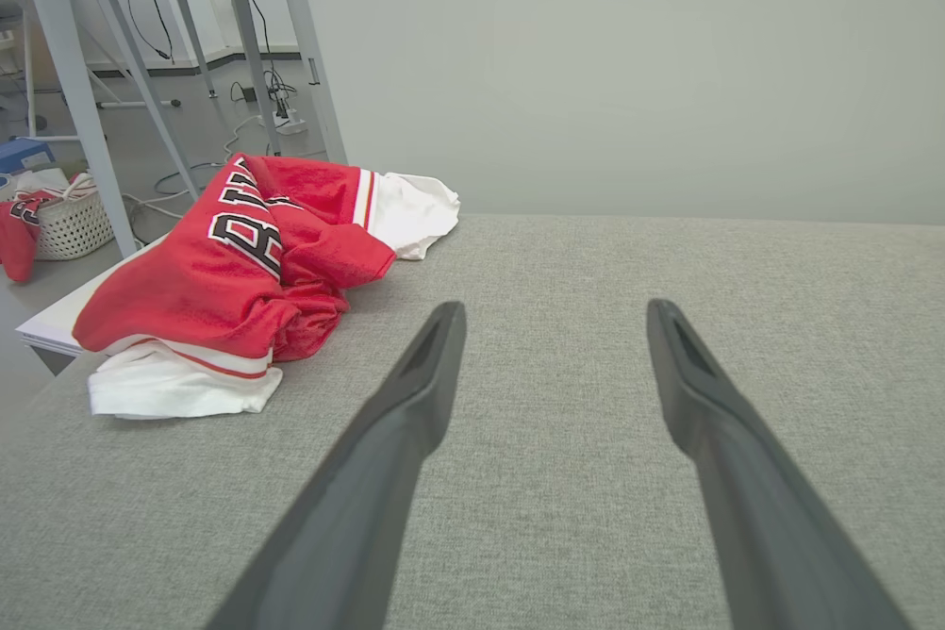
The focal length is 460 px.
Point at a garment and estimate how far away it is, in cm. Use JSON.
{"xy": [221, 306], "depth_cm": 24.4}
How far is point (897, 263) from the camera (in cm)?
37.8
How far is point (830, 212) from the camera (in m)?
0.662
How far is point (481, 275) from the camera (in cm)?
36.0
